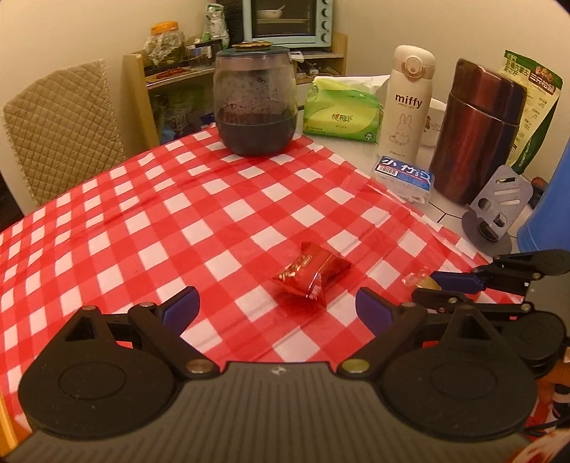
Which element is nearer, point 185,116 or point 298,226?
point 298,226

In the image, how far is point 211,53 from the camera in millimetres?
793

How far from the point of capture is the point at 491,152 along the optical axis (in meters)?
0.254

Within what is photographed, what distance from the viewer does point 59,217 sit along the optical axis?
30.1 cm

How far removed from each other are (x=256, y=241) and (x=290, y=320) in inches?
3.69

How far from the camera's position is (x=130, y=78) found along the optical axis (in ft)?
2.533

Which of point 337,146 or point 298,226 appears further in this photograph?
point 337,146

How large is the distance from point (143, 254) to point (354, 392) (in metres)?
0.258

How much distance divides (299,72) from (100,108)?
30.93 inches

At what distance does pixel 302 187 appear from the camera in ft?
1.090

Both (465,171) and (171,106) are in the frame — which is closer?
(465,171)

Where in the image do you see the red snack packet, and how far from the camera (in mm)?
(312, 276), 206 mm

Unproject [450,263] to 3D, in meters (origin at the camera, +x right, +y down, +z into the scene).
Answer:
(0.184, 0.041, 0.238)

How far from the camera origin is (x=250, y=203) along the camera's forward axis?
311 mm

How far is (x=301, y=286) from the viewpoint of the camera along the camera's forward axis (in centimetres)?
20.3

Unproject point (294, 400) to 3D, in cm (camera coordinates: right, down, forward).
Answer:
(0.4, 3.8, 4.8)

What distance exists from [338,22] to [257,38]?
16.78 inches

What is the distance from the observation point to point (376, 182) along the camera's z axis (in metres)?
0.318
